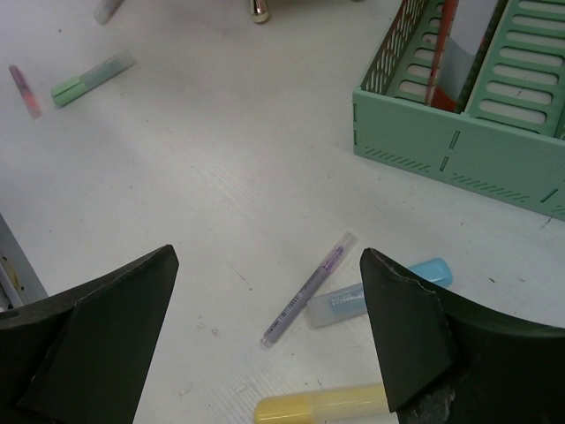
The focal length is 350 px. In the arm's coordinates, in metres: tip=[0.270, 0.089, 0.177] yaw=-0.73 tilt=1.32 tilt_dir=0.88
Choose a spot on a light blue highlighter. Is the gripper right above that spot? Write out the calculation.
Light blue highlighter: pixel (342, 304)
Where the gripper would land: (308, 315)
Offset right in the picture ≈ 0.029 m
Offset up in the picture ≈ 0.006 m
Picture right, in the arm's axes = (cos(yaw), sin(yaw)) = (cos(-0.73), sin(-0.73)) = (0.745, -0.667)
Picture up, in the arm's axes = (-sin(yaw), cos(yaw)) = (0.667, 0.745)
Move = offset right × picture right + offset up × picture up = 0.029 × (0.745, -0.667) + 0.006 × (0.667, 0.745) = (0.026, -0.015) m
Goal = tip + move = (0.270, 0.089) + (0.026, -0.015) = (0.296, 0.074) m
Distance to move = √(0.026² + (-0.015)²) = 0.030 m
Lined up (within 0.02 m)? 0.030 ≥ 0.02, so no
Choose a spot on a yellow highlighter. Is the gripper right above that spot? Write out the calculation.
Yellow highlighter: pixel (322, 406)
Where the gripper would land: (308, 315)
Offset right in the picture ≈ 0.010 m
Offset up in the picture ≈ -0.067 m
Picture right, in the arm's axes = (cos(yaw), sin(yaw)) = (cos(-0.73), sin(-0.73)) = (0.745, -0.667)
Picture up, in the arm's axes = (-sin(yaw), cos(yaw)) = (0.667, 0.745)
Move = offset right × picture right + offset up × picture up = 0.010 × (0.745, -0.667) + (-0.067) × (0.667, 0.745) = (-0.037, -0.057) m
Goal = tip + move = (0.270, 0.089) + (-0.037, -0.057) = (0.233, 0.032) m
Distance to move = √((-0.037)² + (-0.057)²) = 0.068 m
Lined up (within 0.02 m)? 0.068 ≥ 0.02, so no
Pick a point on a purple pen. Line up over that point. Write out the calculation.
Purple pen: pixel (309, 289)
Where the gripper would land: (308, 315)
Offset right in the picture ≈ 0.001 m
Offset up in the picture ≈ 0.021 m
Picture right, in the arm's axes = (cos(yaw), sin(yaw)) = (cos(-0.73), sin(-0.73)) = (0.745, -0.667)
Picture up, in the arm's axes = (-sin(yaw), cos(yaw)) = (0.667, 0.745)
Move = offset right × picture right + offset up × picture up = 0.001 × (0.745, -0.667) + 0.021 × (0.667, 0.745) = (0.015, 0.015) m
Goal = tip + move = (0.270, 0.089) + (0.015, 0.015) = (0.285, 0.104) m
Distance to move = √(0.015² + 0.015²) = 0.021 m
Lined up to begin with (within 0.02 m)? 0.021 ≥ 0.02, so no
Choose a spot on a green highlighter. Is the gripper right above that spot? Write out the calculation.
Green highlighter: pixel (93, 78)
Where the gripper would land: (308, 315)
Offset right in the picture ≈ -0.273 m
Offset up in the picture ≈ 0.306 m
Picture right, in the arm's axes = (cos(yaw), sin(yaw)) = (cos(-0.73), sin(-0.73)) = (0.745, -0.667)
Picture up, in the arm's axes = (-sin(yaw), cos(yaw)) = (0.667, 0.745)
Move = offset right × picture right + offset up × picture up = -0.273 × (0.745, -0.667) + 0.306 × (0.667, 0.745) = (0.001, 0.410) m
Goal = tip + move = (0.270, 0.089) + (0.001, 0.410) = (0.271, 0.499) m
Distance to move = √(0.001² + 0.410²) = 0.410 m
Lined up (within 0.02 m)? 0.410 ≥ 0.02, so no
